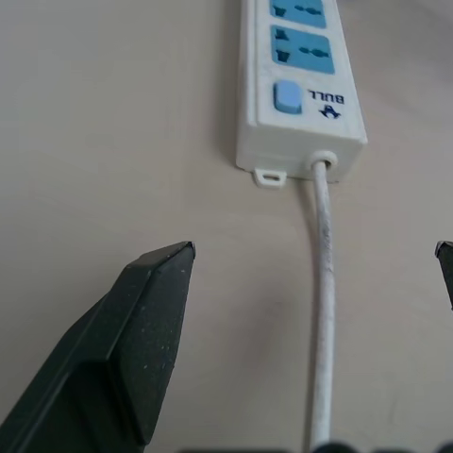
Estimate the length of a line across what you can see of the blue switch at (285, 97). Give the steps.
Actual size ~ 1.3 cm
Opposite edges: (274, 97), (301, 97)
Size in pixels = 301 - 274 = 27 px
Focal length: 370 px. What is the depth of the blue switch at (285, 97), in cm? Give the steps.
Distance from the camera = focal length * actual size / size in pixels = 370 * 1.3 / 27 = 17.8 cm
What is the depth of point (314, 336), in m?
0.153
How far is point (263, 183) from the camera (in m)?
0.181
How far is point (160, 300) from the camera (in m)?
0.077
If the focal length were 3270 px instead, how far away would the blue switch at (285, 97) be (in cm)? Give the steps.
Distance from the camera = focal length * actual size / size in pixels = 3270 * 1.3 / 27 = 157.4 cm
